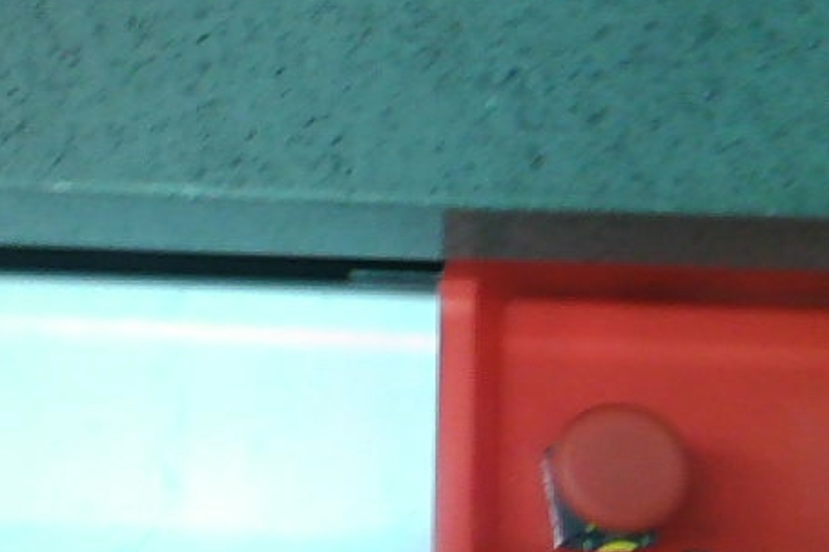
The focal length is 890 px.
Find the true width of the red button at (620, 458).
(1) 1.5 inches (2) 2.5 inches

(1)

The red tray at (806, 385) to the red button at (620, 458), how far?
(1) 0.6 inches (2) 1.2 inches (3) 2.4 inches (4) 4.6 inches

(4)

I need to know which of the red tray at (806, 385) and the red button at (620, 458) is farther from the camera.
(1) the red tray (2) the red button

(1)

